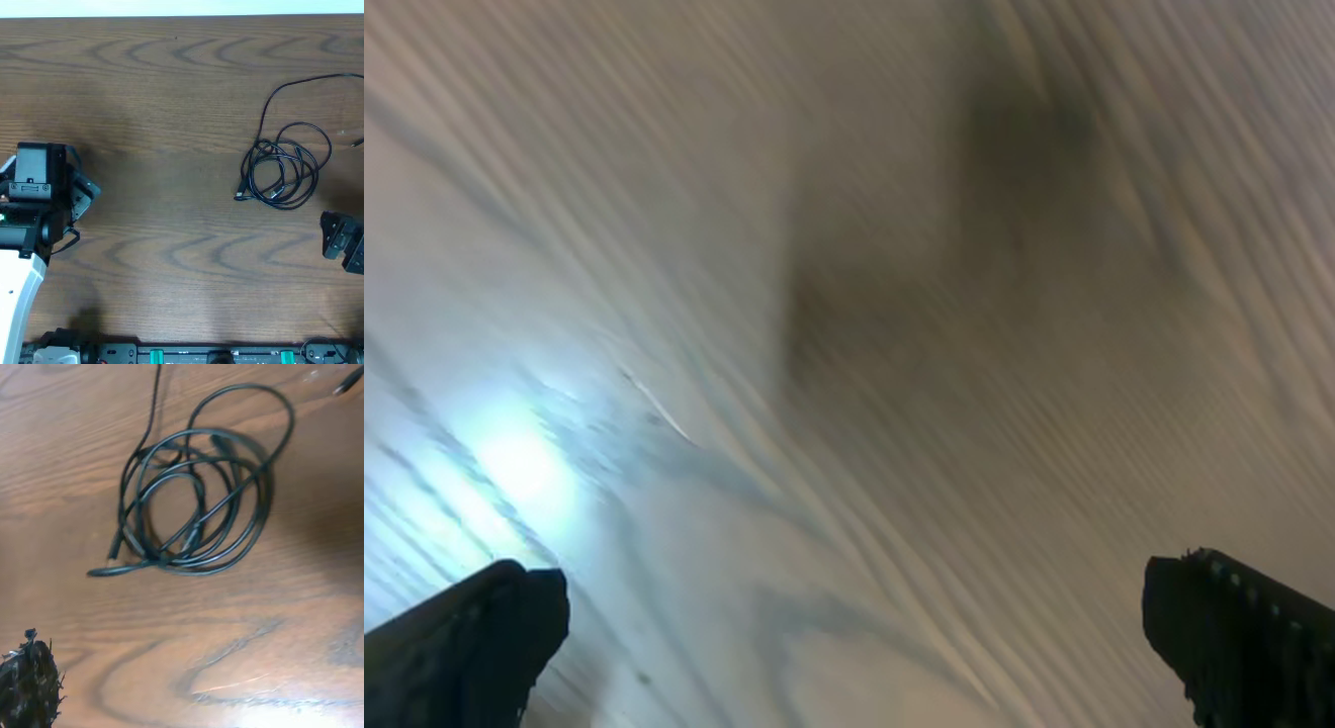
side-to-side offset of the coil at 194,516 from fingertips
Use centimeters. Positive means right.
-1.4

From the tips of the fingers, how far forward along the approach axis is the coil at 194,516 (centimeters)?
23.8

